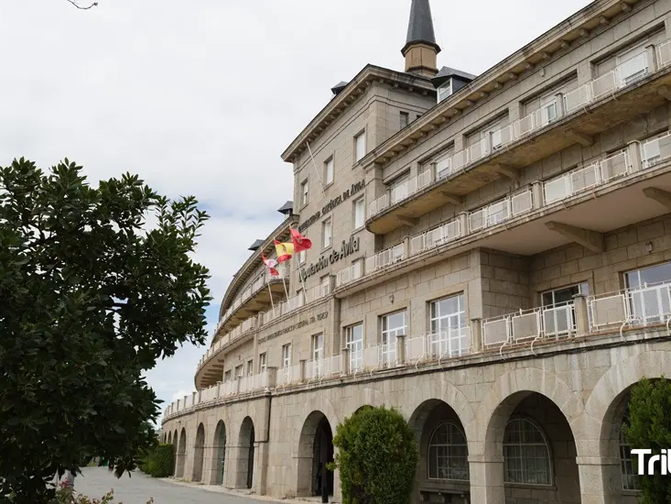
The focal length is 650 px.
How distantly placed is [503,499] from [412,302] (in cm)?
825

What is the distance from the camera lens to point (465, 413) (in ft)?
54.1

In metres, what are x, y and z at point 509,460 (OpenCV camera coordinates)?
(5.11, 6.12, 19.13)

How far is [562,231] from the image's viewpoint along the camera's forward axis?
17545 mm

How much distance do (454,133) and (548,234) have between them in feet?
22.2

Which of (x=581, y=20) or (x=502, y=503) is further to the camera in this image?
(x=581, y=20)

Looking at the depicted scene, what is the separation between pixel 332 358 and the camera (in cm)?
2335

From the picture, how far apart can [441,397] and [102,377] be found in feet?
41.6

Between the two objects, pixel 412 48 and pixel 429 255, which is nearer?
pixel 429 255

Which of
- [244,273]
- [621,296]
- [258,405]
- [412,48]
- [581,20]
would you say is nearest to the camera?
[621,296]

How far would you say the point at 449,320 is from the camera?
2101 centimetres

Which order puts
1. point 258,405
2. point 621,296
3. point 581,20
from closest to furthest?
point 621,296 → point 581,20 → point 258,405

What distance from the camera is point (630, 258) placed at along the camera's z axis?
56.1 feet

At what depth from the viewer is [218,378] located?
57519 millimetres

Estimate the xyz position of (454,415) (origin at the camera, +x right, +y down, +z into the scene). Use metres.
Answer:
(3.73, 5.12, 20.43)

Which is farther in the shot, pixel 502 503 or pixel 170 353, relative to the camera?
pixel 502 503

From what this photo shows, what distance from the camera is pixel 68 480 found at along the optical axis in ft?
42.1

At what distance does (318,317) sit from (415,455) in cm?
1092

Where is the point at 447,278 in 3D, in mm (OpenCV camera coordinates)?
(3600, 840, 20994)

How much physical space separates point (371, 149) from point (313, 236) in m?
6.39

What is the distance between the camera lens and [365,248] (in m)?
27.4

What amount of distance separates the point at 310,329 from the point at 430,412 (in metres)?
8.93

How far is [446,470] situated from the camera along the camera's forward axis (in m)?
20.7
